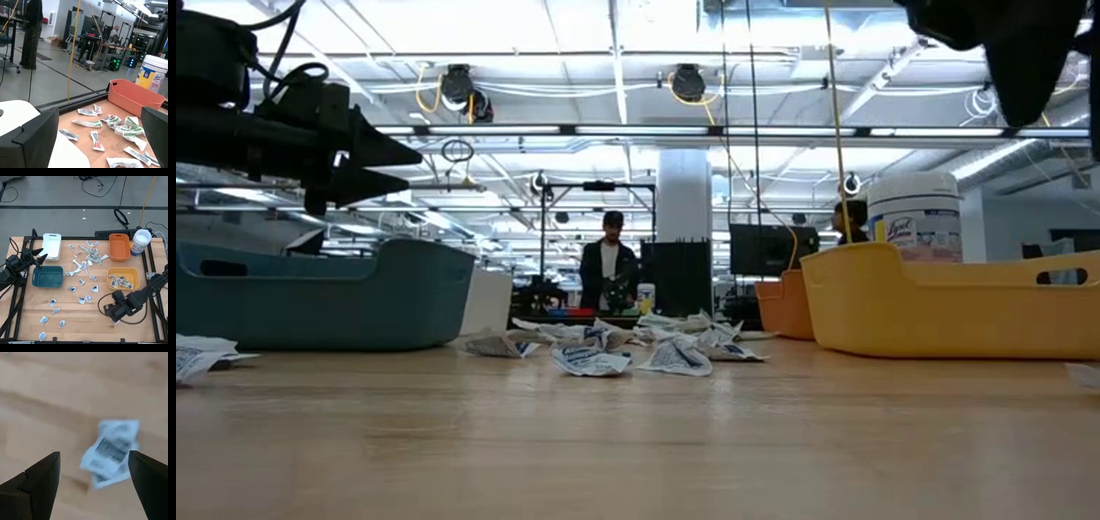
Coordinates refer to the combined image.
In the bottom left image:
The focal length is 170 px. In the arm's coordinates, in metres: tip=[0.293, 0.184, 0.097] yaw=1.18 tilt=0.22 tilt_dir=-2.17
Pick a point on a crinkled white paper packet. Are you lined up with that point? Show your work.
Crinkled white paper packet: pixel (110, 453)
Going straight down, the gripper lands at: (104, 420)
Offset right in the picture ≈ 0.010 m
Offset up in the picture ≈ -0.037 m
Picture right, in the arm's axes = (cos(yaw), sin(yaw)) = (cos(1.18), sin(1.18)) = (0.381, 0.925)
Picture up, in the arm's axes = (-sin(yaw), cos(yaw)) = (-0.925, 0.381)
Move = offset right * picture right + offset up * picture up = 0.010 * (0.381, 0.925) + (-0.037) * (-0.925, 0.381) = (0.038, -0.005) m
New position = tip + move = (0.293, 0.184) + (0.038, -0.005) = (0.331, 0.179) m
Distance to move = sqrt(0.038^2 + (-0.005)^2) = 0.038 m
Lined up (within 0.02 m)? 0.038 >= 0.02, so no
